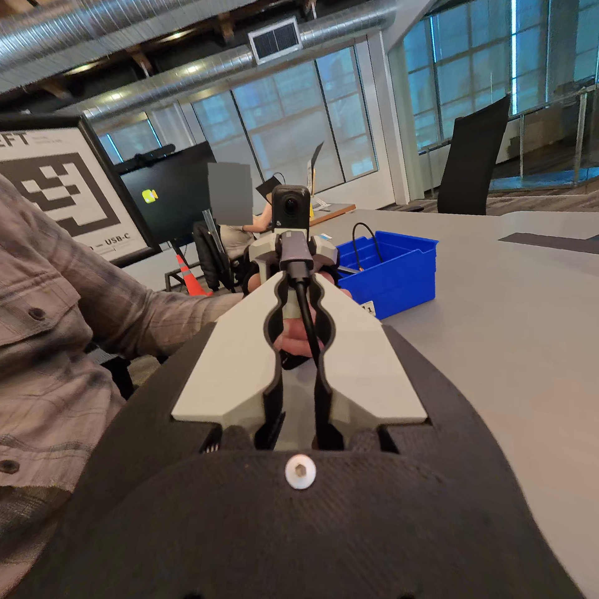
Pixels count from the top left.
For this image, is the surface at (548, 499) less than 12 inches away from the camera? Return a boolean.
true
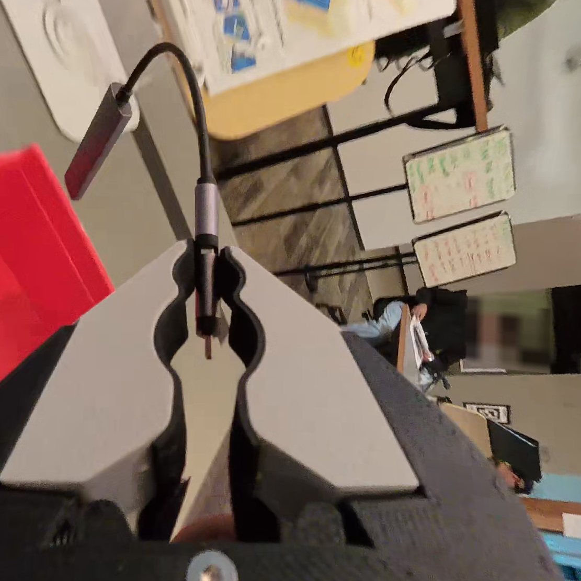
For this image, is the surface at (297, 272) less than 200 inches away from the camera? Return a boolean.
true
